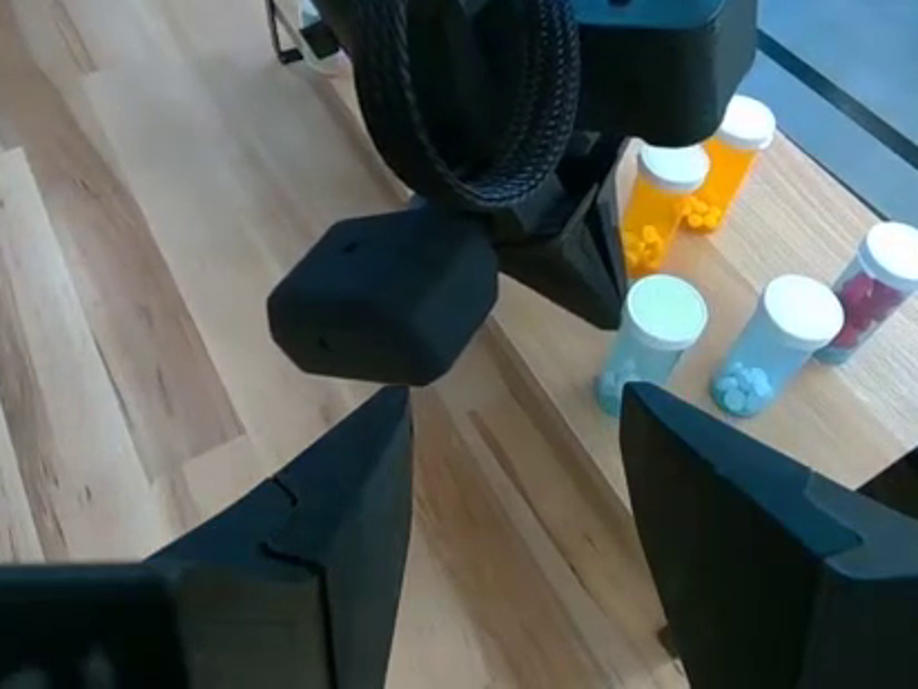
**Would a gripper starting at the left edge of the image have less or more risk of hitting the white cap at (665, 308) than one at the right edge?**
less

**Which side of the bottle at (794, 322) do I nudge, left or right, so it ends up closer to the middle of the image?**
right

